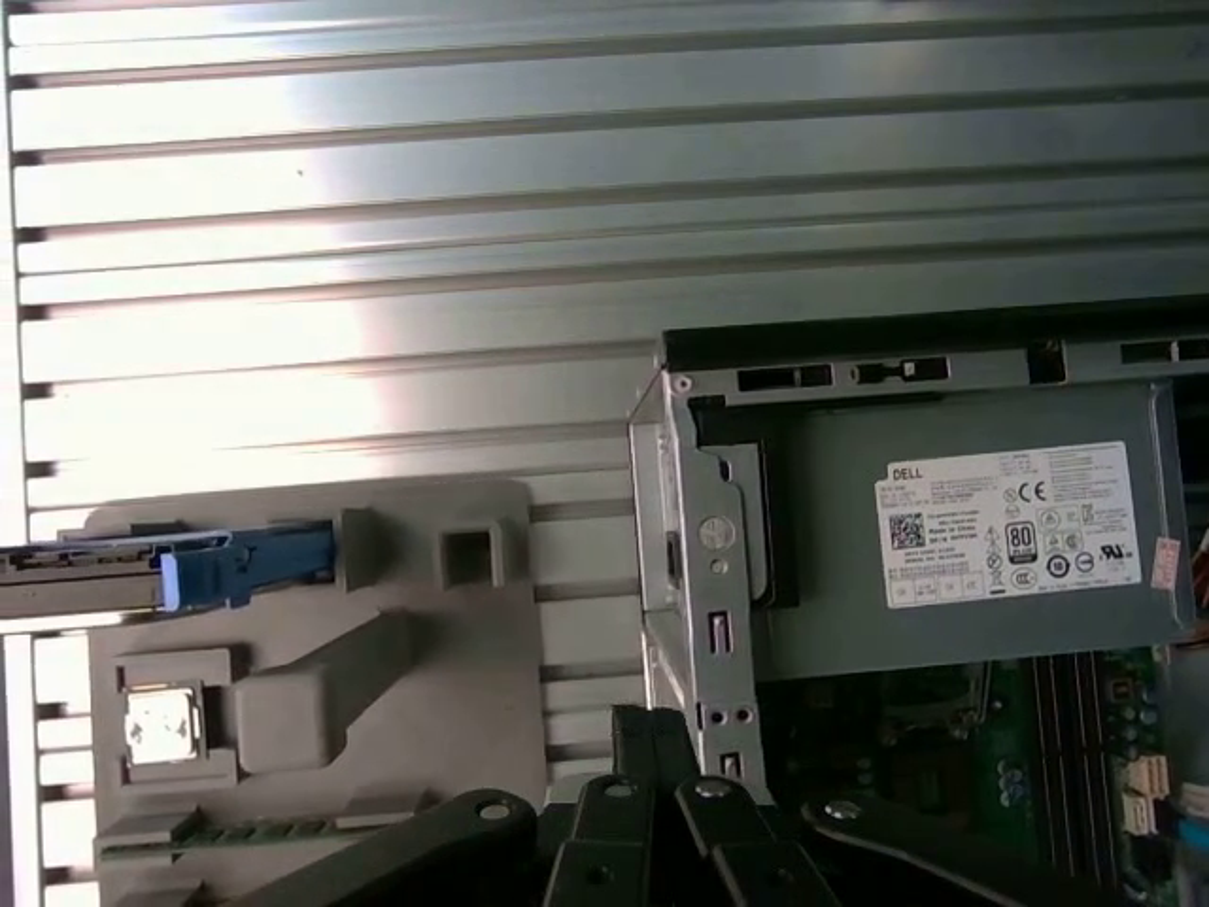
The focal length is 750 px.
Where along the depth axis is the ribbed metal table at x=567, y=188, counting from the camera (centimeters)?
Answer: 38.0 centimeters.
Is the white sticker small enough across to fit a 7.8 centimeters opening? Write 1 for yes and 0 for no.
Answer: 1
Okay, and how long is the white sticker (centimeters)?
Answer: 7.6 centimeters.
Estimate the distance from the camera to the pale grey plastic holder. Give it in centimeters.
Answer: 36.5 centimeters.
